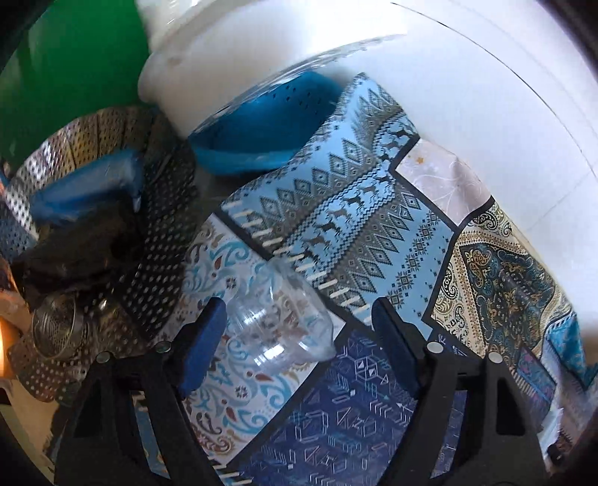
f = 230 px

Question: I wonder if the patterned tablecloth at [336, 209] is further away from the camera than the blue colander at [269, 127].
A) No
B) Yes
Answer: A

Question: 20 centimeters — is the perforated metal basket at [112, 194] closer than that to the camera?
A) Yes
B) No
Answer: A

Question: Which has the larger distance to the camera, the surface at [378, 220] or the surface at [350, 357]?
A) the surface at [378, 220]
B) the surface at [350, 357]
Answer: A

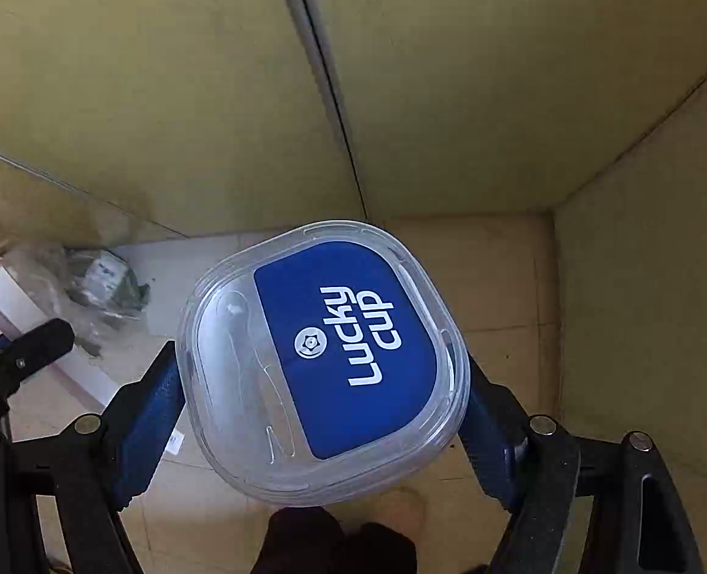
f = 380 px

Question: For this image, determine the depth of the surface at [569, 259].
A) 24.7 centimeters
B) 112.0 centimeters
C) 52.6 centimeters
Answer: C

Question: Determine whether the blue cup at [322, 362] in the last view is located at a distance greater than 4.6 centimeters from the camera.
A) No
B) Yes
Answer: B

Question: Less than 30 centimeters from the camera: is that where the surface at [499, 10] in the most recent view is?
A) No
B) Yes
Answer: B

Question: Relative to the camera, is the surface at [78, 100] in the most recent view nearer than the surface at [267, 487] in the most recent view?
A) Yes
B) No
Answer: B

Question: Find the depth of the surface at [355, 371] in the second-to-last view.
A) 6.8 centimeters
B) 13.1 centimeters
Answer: B

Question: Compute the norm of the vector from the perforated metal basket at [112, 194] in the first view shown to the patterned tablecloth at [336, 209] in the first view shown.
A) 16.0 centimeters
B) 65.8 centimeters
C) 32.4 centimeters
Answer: A

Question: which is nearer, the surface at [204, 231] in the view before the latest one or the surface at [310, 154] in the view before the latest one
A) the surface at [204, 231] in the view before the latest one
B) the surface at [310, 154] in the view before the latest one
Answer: B

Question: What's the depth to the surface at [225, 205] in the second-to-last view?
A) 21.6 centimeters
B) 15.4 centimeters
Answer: B

